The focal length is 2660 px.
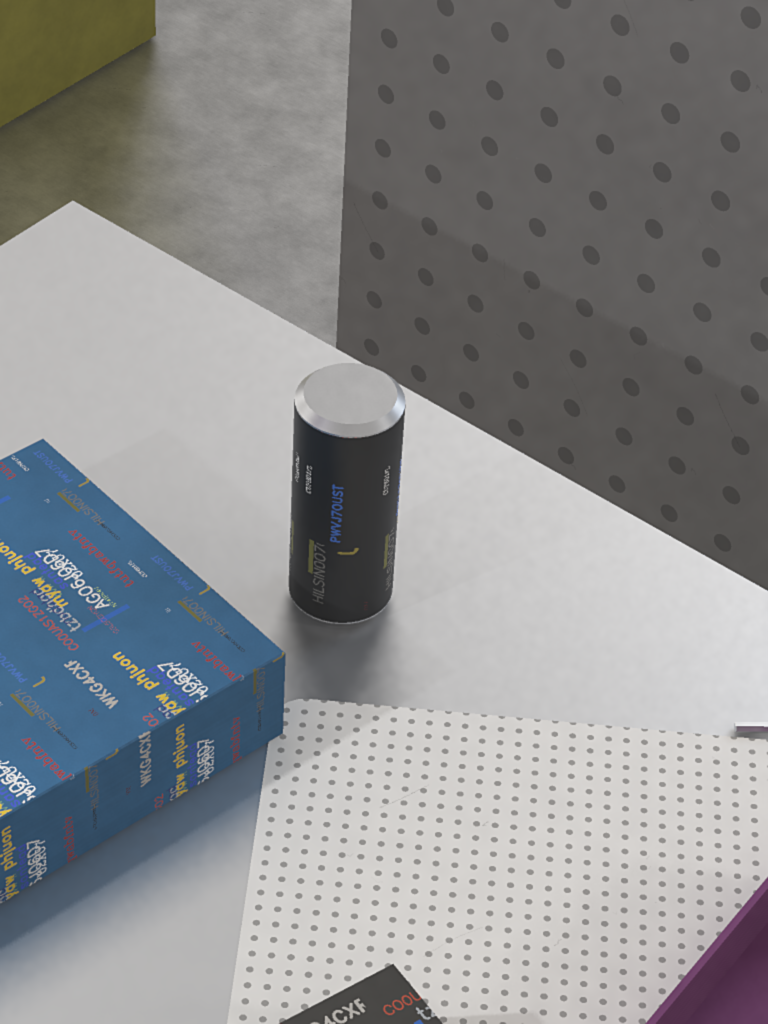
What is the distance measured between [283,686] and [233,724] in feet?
0.101

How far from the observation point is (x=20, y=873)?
1198mm

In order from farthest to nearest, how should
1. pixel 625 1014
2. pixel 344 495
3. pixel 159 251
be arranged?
pixel 159 251
pixel 344 495
pixel 625 1014

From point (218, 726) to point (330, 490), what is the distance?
126 mm

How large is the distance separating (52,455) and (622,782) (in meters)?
0.329

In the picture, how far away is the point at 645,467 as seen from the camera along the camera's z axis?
5.918ft

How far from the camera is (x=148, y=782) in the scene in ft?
4.029

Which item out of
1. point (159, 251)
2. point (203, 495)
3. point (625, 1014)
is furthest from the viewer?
point (159, 251)

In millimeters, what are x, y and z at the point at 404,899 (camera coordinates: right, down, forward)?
(9, 177, 1214)

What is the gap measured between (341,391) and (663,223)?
469 millimetres

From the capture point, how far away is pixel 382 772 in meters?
1.270

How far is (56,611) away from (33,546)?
0.046 m

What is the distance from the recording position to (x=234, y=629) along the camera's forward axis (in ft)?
4.117

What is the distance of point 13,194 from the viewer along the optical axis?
3.134 metres

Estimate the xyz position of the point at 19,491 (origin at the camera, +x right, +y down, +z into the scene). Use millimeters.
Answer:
(-181, -10, 1318)

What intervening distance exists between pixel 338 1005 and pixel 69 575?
271 mm

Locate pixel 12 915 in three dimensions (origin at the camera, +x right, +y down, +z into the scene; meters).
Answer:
(-0.167, 0.182, 1.197)

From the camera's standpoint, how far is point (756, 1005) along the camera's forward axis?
1.176m

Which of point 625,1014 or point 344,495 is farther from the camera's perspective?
point 344,495

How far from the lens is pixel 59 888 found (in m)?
1.210

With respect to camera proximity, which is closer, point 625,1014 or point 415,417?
point 625,1014

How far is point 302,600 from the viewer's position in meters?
1.336
